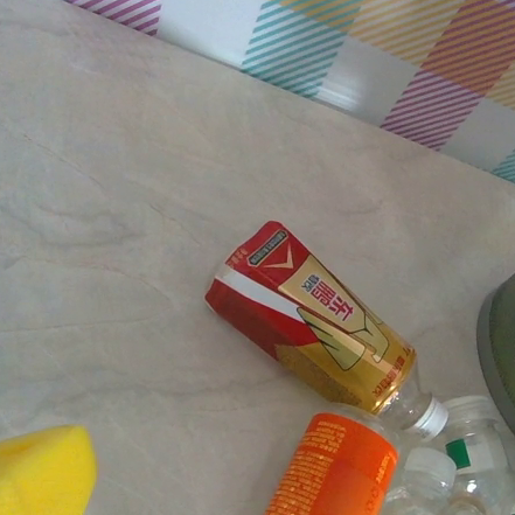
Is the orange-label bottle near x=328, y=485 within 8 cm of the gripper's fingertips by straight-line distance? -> nope
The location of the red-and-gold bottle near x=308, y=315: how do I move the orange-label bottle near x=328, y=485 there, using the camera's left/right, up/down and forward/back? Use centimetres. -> 1.1 left / 8.6 up / 4.3 forward
